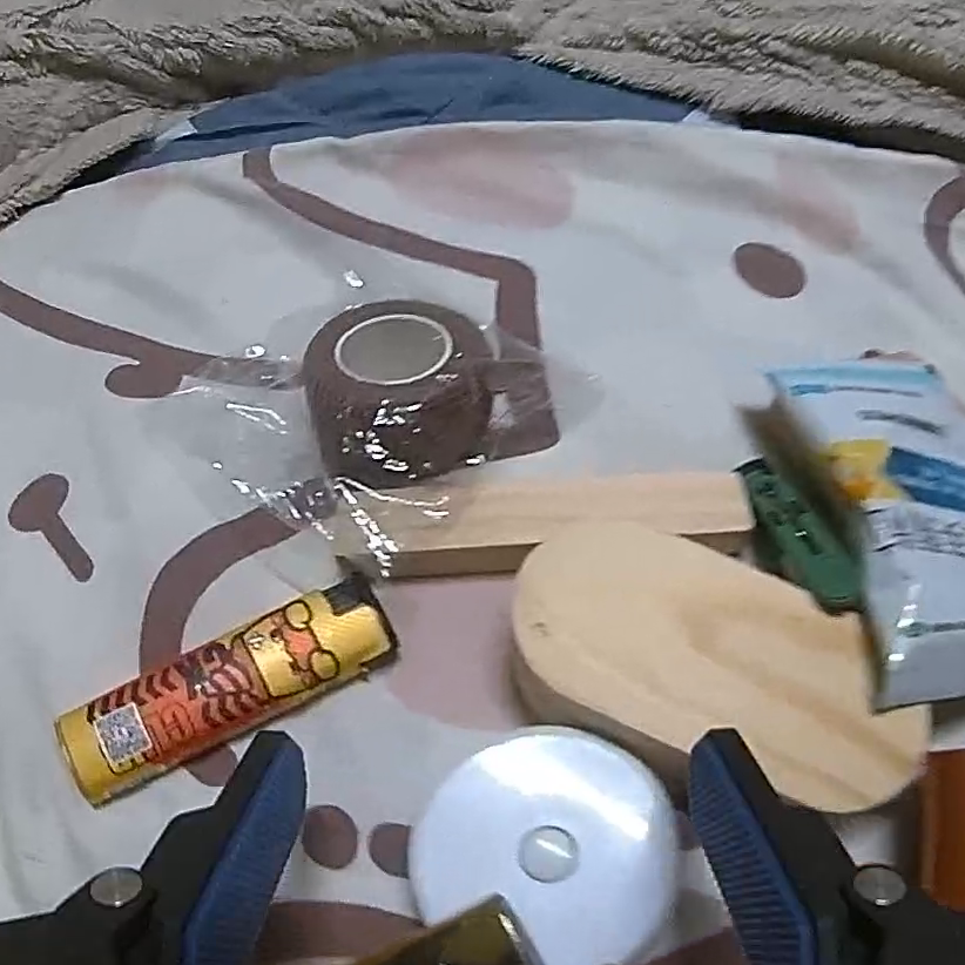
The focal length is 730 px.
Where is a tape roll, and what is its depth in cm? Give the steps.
Location: (396, 376)
Edges: (310, 411), (490, 371)
Size in pixels = √((490 − 310)² + (411 − 371)²) = 184 px
True size ≈ 4.5 cm
Distance from the camera = focal length × true size / size in pixels = 730 × 4.5 / 184 = 17.9 cm
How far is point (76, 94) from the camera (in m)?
0.242
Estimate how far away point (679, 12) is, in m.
0.258
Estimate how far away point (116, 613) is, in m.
0.158
